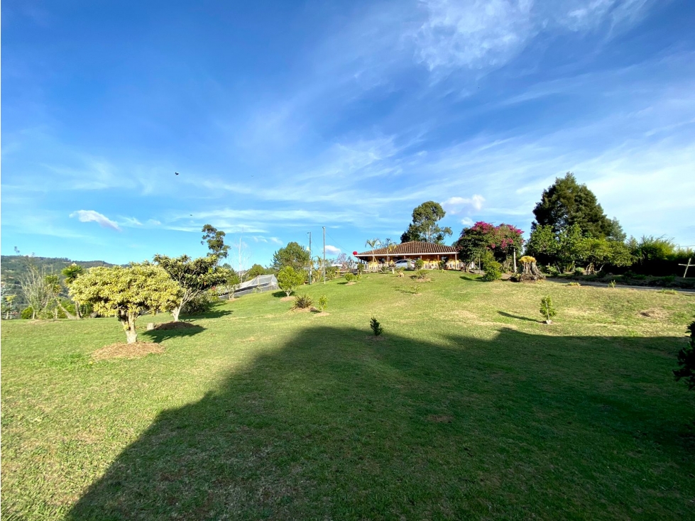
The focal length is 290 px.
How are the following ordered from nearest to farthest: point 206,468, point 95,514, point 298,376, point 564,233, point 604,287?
point 95,514 → point 206,468 → point 298,376 → point 604,287 → point 564,233

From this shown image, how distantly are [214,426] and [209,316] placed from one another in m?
17.6

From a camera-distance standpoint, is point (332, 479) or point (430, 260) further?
point (430, 260)

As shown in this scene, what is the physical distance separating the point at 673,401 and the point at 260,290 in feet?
146

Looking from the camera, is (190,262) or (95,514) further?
(190,262)

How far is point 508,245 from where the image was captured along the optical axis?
3541cm

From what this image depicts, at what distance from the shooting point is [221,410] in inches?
207

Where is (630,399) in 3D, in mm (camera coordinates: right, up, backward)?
(6263, -3069, -6312)

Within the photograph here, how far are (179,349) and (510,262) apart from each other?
36.7 meters

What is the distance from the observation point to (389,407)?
5.69 metres

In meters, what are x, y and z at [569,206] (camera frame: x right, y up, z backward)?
(33.49, 8.19, -43.03)

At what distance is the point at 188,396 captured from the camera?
5.88m

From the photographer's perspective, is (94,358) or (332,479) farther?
(94,358)

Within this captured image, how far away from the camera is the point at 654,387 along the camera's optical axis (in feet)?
22.8

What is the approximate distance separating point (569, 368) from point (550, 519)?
6.91 metres

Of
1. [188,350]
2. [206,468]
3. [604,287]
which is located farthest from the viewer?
[604,287]

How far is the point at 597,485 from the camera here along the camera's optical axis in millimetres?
3650

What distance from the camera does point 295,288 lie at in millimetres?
31672

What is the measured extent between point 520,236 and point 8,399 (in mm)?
42572

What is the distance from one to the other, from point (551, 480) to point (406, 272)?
1336 inches

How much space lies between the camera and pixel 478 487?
352 cm

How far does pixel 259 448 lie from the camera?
4.11 metres

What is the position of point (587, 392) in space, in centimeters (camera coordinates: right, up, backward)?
(568, -312, -676)
